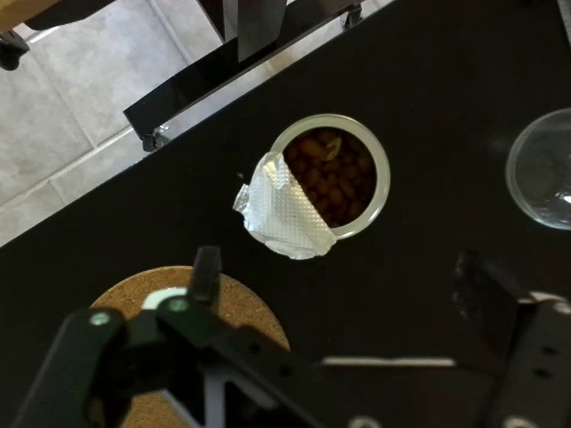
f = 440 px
depth at pixel 93,43: 1034 mm
depth at pixel 241,19: 700 mm
depth at pixel 167,409: 336 mm
depth at pixel 490,320: 141 mm
depth at pixel 196,367: 101 mm
depth at pixel 355,173: 322 mm
